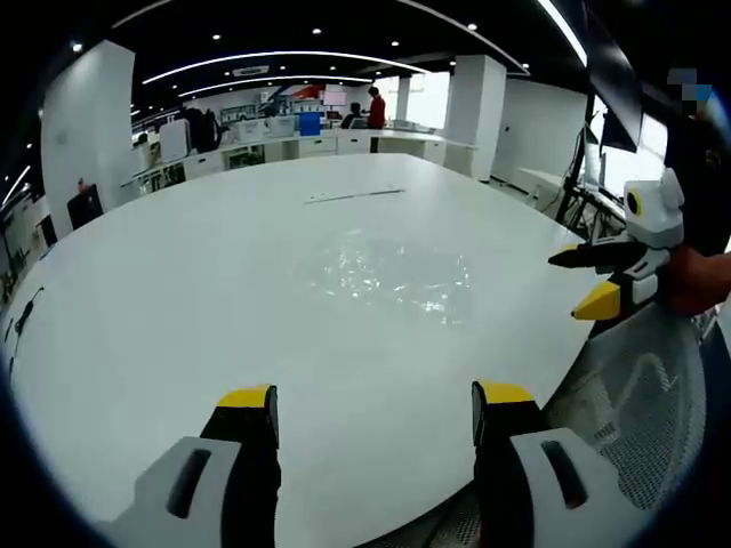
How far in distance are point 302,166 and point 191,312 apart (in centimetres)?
79.0

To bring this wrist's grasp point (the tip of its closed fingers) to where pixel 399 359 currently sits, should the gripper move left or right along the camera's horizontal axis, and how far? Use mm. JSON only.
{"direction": "right", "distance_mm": 30}

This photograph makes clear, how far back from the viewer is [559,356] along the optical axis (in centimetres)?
22.2

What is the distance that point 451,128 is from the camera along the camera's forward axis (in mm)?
3770

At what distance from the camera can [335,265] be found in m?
0.348

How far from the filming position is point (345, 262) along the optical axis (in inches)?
14.00

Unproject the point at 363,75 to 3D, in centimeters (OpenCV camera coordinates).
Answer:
(-20.9, -559.6, 512.7)

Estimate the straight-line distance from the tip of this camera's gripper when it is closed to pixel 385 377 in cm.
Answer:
10.0

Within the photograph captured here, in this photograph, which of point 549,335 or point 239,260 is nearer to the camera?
point 549,335

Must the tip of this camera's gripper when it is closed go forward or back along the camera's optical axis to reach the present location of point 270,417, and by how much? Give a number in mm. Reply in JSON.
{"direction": "back", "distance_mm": 48}

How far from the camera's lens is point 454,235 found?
1.475 ft

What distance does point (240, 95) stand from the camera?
4.321 m

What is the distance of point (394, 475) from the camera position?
13.6 cm

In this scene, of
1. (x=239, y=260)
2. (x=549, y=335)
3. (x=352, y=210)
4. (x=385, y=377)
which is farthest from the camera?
(x=352, y=210)

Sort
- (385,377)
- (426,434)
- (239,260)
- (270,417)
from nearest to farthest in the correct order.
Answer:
(270,417)
(426,434)
(385,377)
(239,260)

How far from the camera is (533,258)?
41.1cm

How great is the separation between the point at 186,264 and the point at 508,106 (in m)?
5.242

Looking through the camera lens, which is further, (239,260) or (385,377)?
(239,260)

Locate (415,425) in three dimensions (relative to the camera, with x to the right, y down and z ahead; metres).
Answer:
(0.037, 0.128, 0.173)

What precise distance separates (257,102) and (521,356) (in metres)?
7.096

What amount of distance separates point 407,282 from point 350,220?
20.6cm

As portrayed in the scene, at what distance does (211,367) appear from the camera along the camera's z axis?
0.195m

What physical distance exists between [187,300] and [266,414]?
0.284m

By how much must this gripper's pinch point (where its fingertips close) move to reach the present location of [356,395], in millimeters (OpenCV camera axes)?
(-10, 58, 70)

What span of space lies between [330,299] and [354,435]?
0.165m

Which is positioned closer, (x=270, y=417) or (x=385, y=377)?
(x=270, y=417)

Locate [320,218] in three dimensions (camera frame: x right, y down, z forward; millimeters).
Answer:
(-102, -111, 471)
